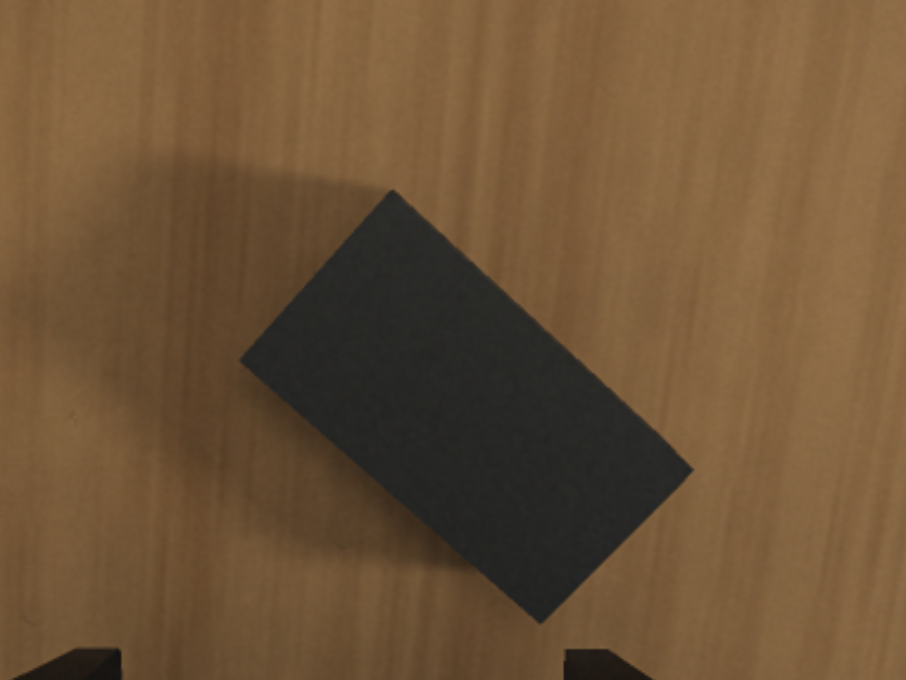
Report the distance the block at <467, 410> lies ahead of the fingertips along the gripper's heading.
~1.2 in.
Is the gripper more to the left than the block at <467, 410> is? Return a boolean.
True
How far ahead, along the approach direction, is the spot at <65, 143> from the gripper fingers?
~2.0 in.
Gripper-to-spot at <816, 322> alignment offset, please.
Right by 3.2 in, up by 1.5 in.
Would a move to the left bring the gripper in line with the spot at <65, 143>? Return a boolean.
True
